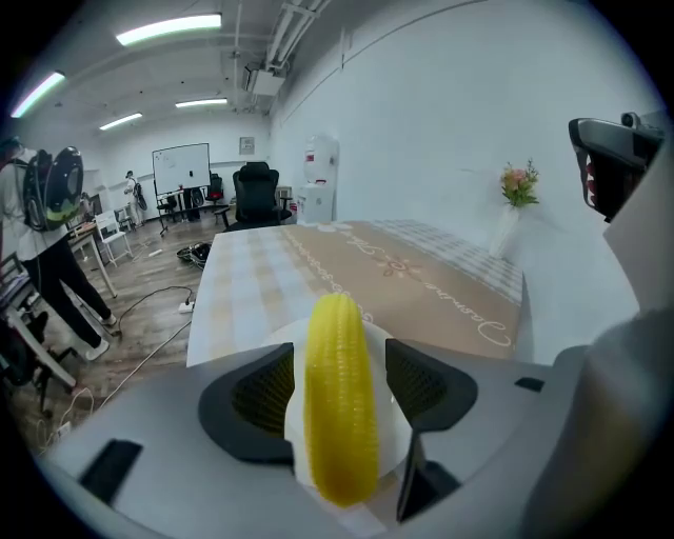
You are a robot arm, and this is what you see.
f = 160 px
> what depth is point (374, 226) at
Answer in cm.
Approx. 58.9 centimeters
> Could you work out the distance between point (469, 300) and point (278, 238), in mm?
Approx. 452 millimeters
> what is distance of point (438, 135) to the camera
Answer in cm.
Approx. 57.8 centimeters
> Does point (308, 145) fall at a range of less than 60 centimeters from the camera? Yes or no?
No
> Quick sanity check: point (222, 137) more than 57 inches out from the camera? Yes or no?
Yes
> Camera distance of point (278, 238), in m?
Approx. 0.403 meters
